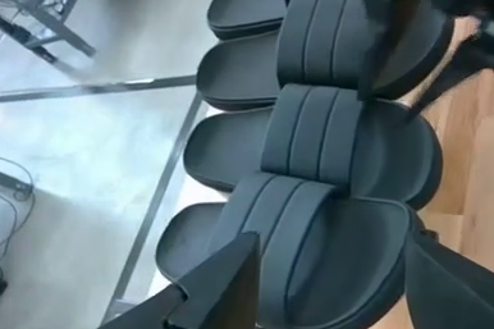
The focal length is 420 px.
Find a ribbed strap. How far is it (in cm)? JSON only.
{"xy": [307, 152], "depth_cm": 30.1}
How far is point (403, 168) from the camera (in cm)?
29.5
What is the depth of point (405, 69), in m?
0.33
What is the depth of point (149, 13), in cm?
295.9
